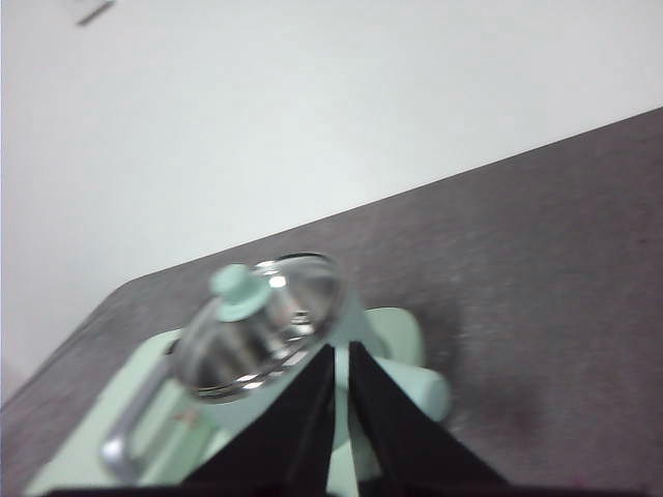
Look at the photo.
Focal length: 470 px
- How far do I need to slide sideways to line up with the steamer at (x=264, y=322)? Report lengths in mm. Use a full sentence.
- The lateral move that lines the hand up with the steamer at (x=264, y=322) is 65mm to the left.
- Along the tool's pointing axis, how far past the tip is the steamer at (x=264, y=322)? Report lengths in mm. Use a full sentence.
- The axial distance from the jaws to the steamer at (x=264, y=322) is 245mm.
